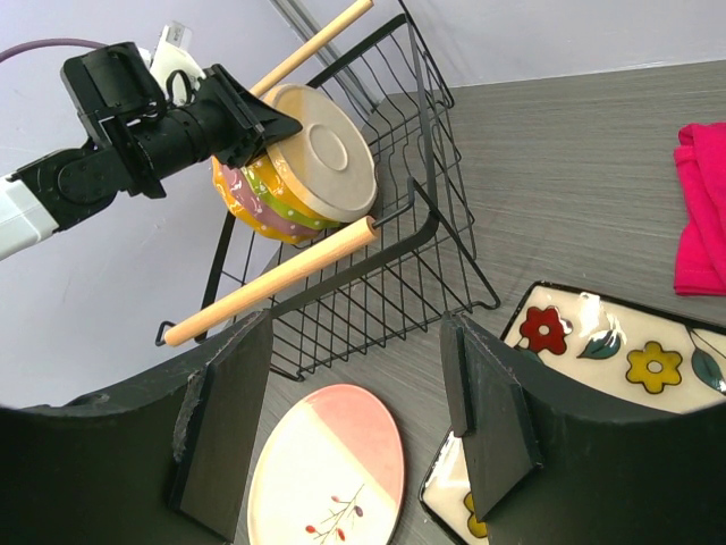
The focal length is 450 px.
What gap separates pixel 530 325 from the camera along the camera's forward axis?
14.36 inches

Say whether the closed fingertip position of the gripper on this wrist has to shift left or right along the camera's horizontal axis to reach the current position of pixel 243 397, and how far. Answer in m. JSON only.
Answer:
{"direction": "left", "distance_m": 0.030}

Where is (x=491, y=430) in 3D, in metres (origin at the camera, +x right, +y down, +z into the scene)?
(0.029, 0.036, 0.101)

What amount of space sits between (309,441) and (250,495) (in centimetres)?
9.2

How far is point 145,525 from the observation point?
0.07 m

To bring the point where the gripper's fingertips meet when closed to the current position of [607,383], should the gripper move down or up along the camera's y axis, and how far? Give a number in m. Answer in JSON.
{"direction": "down", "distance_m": 0.061}

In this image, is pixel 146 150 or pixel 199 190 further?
pixel 199 190

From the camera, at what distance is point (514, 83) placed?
623 millimetres

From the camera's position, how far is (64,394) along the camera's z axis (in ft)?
2.35

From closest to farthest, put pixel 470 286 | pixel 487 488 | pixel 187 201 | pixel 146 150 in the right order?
pixel 487 488, pixel 146 150, pixel 470 286, pixel 187 201

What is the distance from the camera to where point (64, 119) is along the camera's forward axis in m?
0.62

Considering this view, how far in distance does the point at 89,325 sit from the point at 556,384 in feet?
2.59

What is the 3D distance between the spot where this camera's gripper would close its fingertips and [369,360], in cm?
38.0

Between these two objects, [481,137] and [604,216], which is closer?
[604,216]

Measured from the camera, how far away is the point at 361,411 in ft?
1.57

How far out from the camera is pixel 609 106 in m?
0.50

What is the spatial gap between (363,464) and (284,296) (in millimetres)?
316

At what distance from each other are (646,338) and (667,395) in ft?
0.13

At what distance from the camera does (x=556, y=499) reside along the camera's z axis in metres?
0.07

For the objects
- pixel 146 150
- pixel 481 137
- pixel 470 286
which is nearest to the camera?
pixel 146 150

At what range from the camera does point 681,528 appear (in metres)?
0.05

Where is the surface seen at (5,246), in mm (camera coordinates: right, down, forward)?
(-294, -20, 360)

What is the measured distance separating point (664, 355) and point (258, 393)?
284 millimetres

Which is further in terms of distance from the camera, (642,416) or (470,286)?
(470,286)

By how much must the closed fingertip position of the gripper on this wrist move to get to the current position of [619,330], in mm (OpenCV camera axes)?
(188, 25, 171)

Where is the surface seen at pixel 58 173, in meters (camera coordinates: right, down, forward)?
(-0.258, -0.083, 0.370)

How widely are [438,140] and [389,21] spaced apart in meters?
0.18
